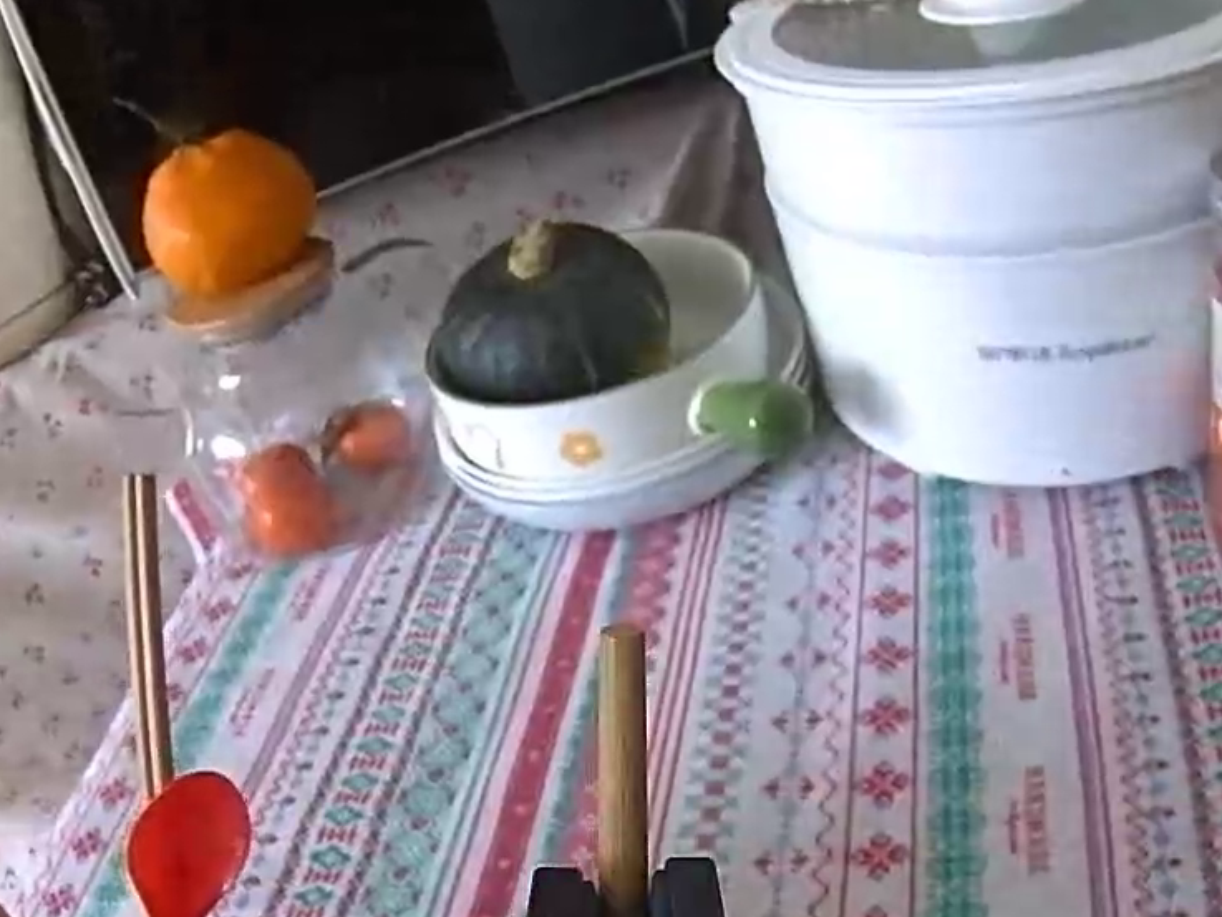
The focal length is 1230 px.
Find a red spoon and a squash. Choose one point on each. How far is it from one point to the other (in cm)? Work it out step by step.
Red spoon: pixel (188, 844), depth ≈ 24.5 cm
Squash: pixel (566, 314), depth ≈ 50.4 cm
Difference across the image ≈ 17.7 cm
Depth difference = 50.4 - 24.5 = 25.9 cm
Distance = sqrt(difference across the image^2 + depth difference^2) = sqrt(17.7^2 + 25.9^2) = 31.4 cm
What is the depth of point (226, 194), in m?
0.51
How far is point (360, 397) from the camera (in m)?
0.61
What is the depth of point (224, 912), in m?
0.42
